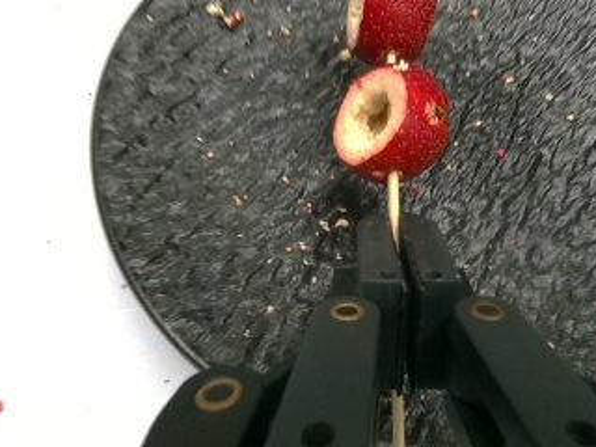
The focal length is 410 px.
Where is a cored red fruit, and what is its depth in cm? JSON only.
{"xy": [408, 148], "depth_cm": 8.8}
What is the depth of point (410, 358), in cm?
8.2
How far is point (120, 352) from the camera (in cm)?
12.0
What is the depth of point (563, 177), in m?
0.152
